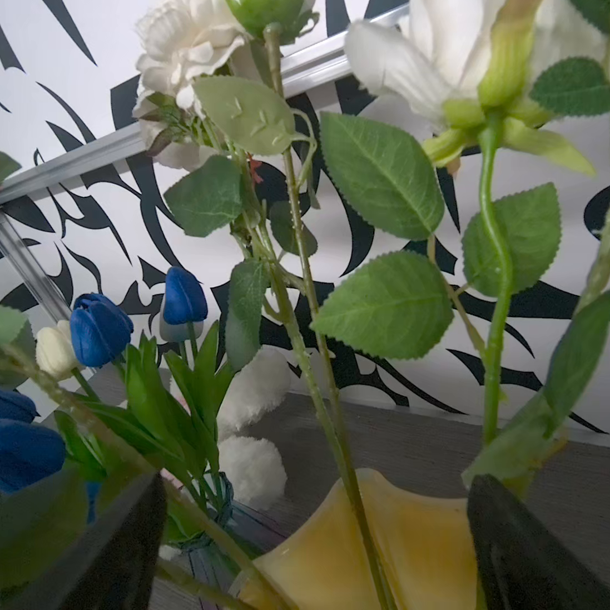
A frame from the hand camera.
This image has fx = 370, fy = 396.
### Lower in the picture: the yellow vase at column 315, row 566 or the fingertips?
the yellow vase at column 315, row 566

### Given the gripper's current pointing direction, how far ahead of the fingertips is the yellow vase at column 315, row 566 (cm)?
3.9 centimeters

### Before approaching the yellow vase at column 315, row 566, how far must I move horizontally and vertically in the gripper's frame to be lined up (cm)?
left: 0.8 centimeters, down: 10.5 centimeters

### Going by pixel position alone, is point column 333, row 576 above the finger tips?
no

